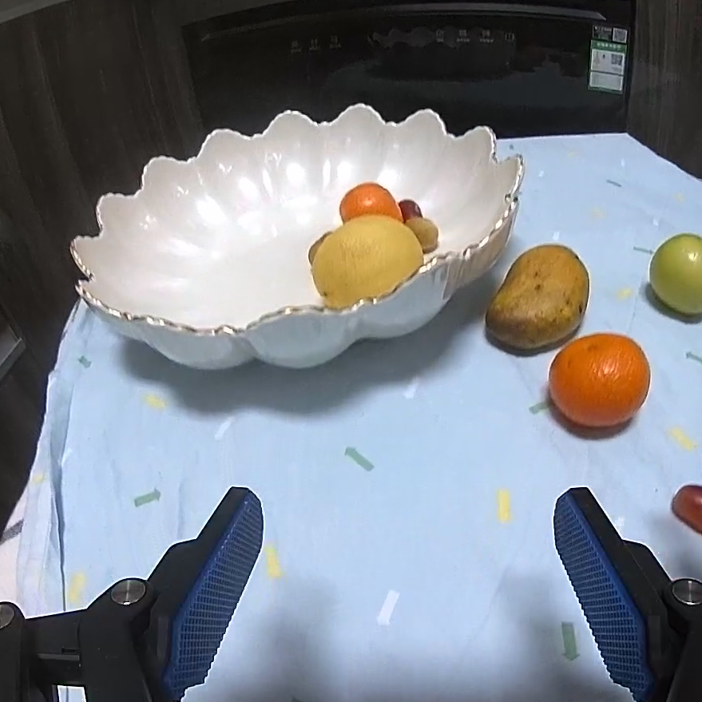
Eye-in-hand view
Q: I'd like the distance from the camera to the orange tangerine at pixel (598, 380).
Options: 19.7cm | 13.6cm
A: 19.7cm
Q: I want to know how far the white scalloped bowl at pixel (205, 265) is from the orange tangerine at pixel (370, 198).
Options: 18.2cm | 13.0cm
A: 13.0cm
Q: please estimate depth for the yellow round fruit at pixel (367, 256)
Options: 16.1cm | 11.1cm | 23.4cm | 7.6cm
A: 23.4cm
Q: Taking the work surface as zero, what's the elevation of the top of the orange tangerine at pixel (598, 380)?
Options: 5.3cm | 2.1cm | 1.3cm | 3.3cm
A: 3.3cm
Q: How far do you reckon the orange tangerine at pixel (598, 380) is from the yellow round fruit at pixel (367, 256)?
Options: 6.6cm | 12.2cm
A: 12.2cm
